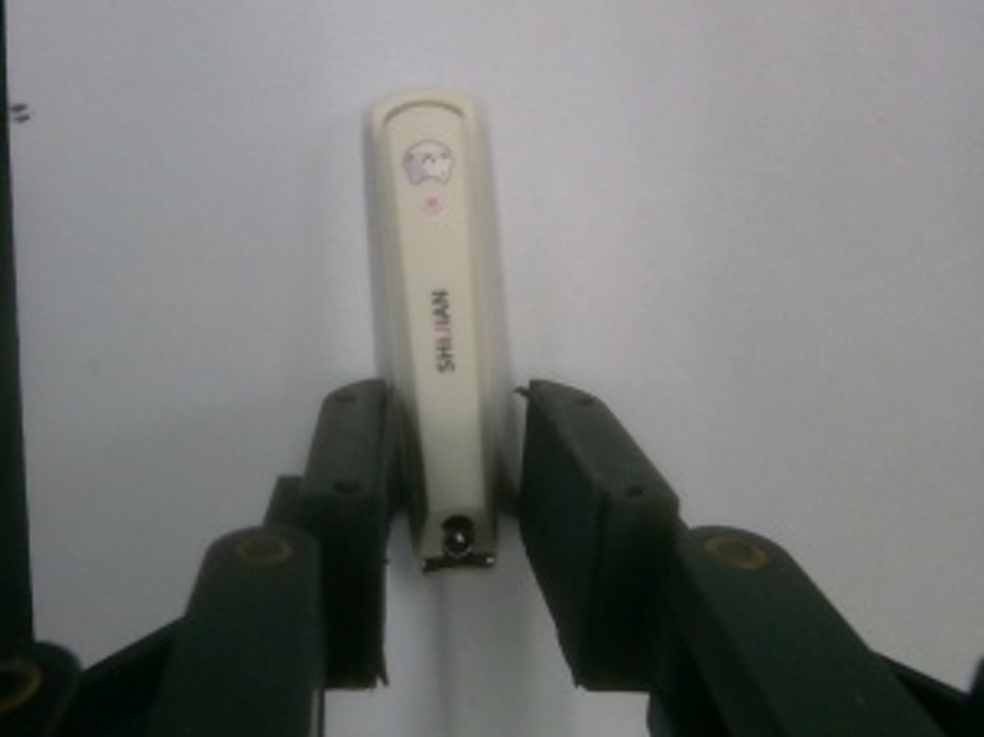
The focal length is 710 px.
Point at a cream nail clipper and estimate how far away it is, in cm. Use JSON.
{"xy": [436, 277], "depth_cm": 8.9}
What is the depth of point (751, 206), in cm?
11.0
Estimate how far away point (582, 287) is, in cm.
11.1
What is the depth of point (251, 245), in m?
0.112
